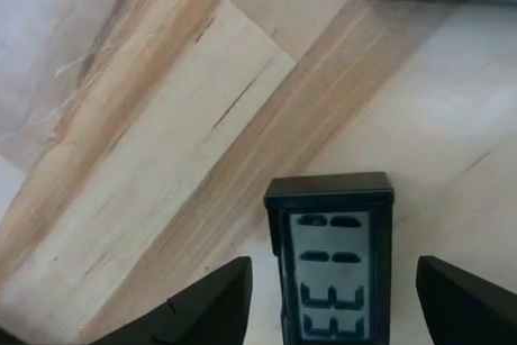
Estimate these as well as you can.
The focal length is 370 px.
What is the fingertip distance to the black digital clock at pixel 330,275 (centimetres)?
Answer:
1.3 cm.
